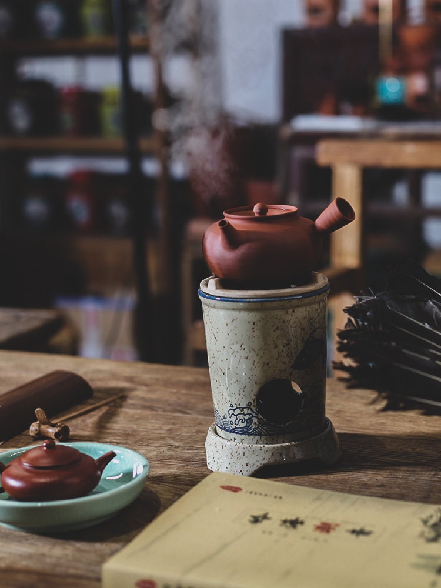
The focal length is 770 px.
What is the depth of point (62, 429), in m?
0.949
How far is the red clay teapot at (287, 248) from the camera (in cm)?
82.2
